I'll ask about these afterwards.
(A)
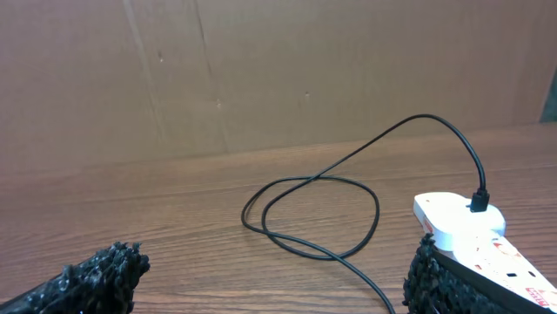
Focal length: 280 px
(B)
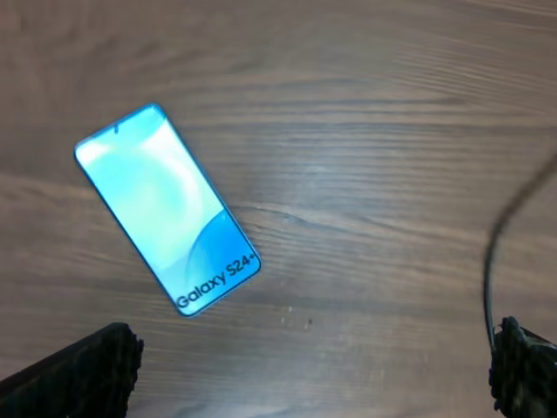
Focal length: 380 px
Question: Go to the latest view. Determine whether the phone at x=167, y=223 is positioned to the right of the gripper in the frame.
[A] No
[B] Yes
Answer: A

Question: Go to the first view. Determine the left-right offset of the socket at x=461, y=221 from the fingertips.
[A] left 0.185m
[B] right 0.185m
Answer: B

